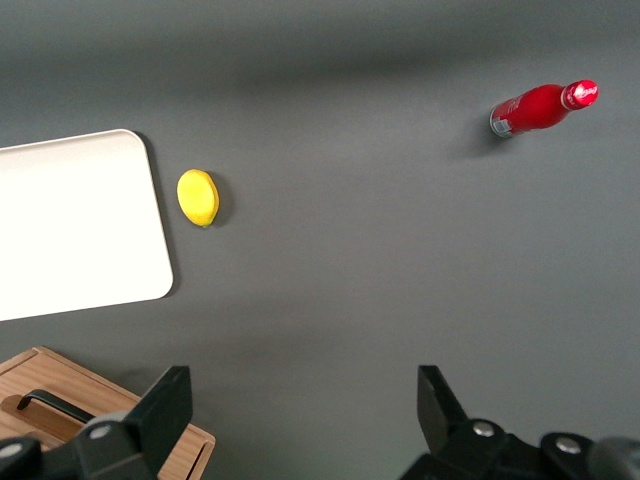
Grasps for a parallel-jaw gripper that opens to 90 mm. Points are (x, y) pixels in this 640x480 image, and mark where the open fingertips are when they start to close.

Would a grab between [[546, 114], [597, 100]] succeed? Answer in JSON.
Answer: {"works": true}

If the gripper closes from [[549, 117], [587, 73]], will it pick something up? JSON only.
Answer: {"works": true}

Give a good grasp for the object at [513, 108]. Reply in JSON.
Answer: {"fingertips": [[564, 76], [568, 121]]}

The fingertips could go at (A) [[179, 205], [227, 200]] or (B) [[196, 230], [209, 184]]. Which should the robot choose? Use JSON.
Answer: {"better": "A", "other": "finger_hits_object"}

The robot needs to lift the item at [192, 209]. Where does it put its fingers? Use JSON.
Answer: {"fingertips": [[174, 187], [229, 197]]}

